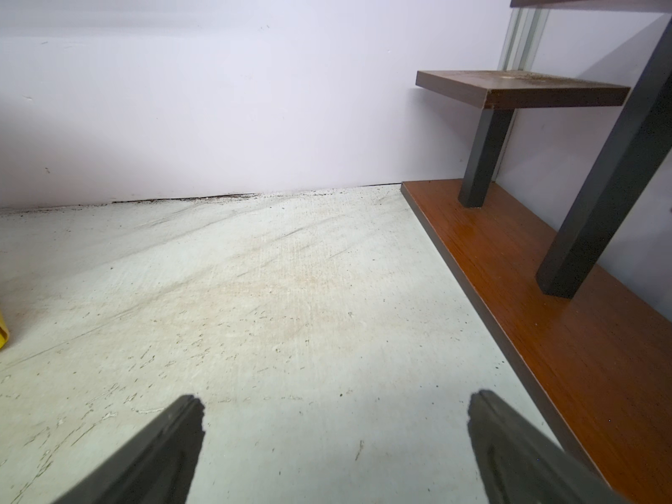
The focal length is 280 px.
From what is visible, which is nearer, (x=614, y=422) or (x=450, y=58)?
(x=614, y=422)

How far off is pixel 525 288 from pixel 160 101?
475 millimetres

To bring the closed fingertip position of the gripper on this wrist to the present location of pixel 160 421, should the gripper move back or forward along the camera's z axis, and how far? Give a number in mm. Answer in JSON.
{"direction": "back", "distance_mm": 17}

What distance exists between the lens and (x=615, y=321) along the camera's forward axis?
9.69 inches

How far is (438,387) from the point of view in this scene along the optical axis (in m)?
0.218

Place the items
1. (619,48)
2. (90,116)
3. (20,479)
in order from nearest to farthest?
1. (20,479)
2. (619,48)
3. (90,116)

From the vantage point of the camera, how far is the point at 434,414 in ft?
0.666

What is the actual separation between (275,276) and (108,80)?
313 millimetres

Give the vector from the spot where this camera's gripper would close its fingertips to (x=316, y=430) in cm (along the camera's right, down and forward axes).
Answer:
(-1.3, 6.4, 9.8)

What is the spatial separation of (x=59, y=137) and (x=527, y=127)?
0.638 metres

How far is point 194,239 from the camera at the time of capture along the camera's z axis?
36.1 cm

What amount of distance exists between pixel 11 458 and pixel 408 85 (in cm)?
50.9

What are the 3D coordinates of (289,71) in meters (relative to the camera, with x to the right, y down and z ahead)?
(-0.061, -0.221, 0.367)

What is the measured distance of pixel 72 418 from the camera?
19.7 cm

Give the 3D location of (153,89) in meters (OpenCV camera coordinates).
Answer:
(-0.234, -0.194, 0.355)

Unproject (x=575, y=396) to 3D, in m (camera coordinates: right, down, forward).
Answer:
(0.164, 0.092, 0.197)

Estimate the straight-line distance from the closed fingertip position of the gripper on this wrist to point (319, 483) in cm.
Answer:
11.1

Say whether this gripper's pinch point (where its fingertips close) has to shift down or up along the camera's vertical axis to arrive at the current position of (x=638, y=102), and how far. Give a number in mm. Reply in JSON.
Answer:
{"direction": "up", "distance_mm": 138}

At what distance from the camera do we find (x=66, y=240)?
0.357 m

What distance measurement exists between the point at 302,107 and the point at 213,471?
1.259 ft

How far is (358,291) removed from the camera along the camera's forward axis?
29.3cm

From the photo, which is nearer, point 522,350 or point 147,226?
point 522,350

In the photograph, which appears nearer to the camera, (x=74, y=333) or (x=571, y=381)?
(x=571, y=381)

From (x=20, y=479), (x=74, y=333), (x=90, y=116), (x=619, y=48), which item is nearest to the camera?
(x=20, y=479)

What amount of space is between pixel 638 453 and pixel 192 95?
51.5cm

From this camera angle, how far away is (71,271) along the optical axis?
0.312 metres

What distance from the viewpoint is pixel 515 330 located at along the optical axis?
239 mm
